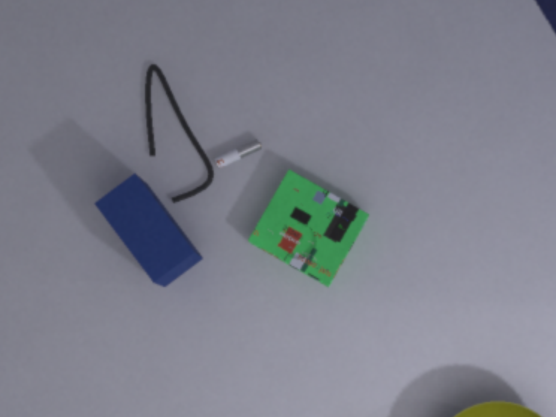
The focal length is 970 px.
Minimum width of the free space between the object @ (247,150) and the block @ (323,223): 34 millimeters
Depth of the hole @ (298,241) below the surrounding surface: 4 millimeters
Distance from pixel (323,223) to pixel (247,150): 100 millimeters
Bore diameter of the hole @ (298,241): 33 millimeters
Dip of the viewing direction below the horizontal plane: 80°
